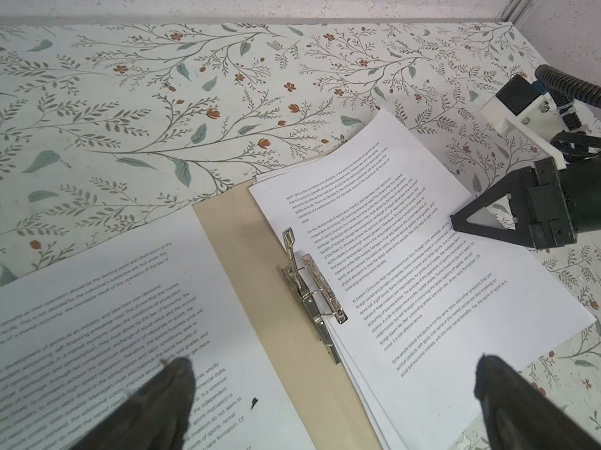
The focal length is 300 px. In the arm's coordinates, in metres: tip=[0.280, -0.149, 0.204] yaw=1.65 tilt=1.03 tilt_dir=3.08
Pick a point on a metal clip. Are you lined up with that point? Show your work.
Metal clip: at (292, 273)
Spot straight below the gripper: (285, 391)
Error right in the picture ≈ -0.002 m
Error up in the picture ≈ 0.096 m
Picture right, in the arm's axes = (cos(yaw), sin(yaw)) = (cos(1.65), sin(1.65)) = (-0.079, 0.997)
Picture up, in the arm's axes = (-sin(yaw), cos(yaw)) = (-0.997, -0.079)
Move = error right × picture right + error up × picture up = -0.002 × (-0.079, 0.997) + 0.096 × (-0.997, -0.079) = (-0.096, -0.010) m
Target = tip + move = (0.280, -0.149) + (-0.096, -0.010) = (0.184, -0.159) m
Distance to move = √((-0.096)² + (-0.010)²) = 0.097 m
Lined up (within 0.02 m)? 0.097 ≥ 0.02, so no
